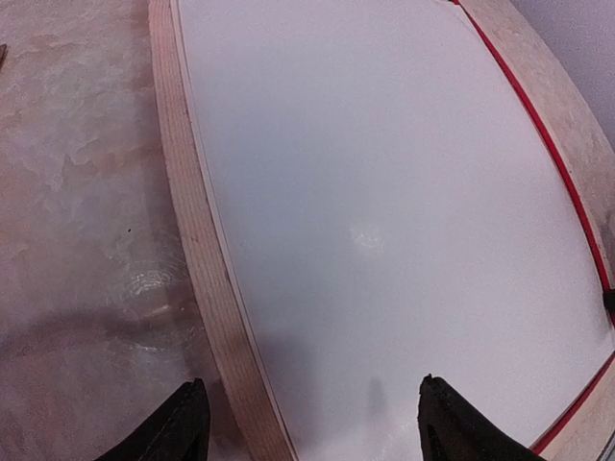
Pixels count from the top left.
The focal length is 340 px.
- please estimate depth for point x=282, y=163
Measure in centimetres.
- Maybe 17.9 cm.
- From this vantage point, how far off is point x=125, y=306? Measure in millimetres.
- I'd say 136 mm.
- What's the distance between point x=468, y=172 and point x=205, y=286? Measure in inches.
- Close to 7.5 in.
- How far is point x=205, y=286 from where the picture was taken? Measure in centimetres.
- 13.2 cm.
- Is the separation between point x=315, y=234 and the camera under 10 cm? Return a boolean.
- false
